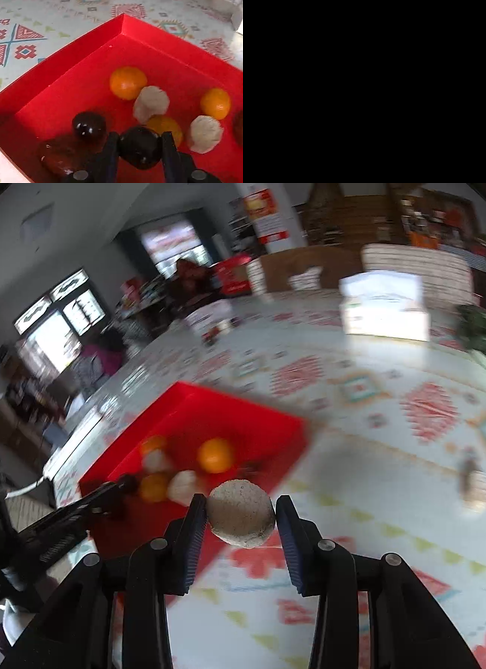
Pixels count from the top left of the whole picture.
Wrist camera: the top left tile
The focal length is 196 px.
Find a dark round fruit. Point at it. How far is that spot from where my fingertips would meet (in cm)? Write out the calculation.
Where the fingertips would meet: pixel (140, 137), depth ~ 13.1 cm
Dark round fruit: pixel (141, 147), depth ~ 10.4 cm
Forward = object depth - fingertip depth = 10.4 - 13.1 = -2.7 cm
Right of the fingertips ~ 0.0 cm
Down from the fingertips ~ -0.1 cm
Distance = sqrt(forward**2 + right**2 + down**2) = sqrt((-2.7)**2 + 0.0**2 + (-0.1)**2) = 2.7 cm
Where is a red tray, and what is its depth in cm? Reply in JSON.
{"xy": [65, 75], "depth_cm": 20.2}
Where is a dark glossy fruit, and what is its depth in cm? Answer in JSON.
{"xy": [88, 126], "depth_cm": 14.5}
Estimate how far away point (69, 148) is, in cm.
12.5
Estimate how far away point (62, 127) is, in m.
0.16
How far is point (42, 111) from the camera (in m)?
0.17
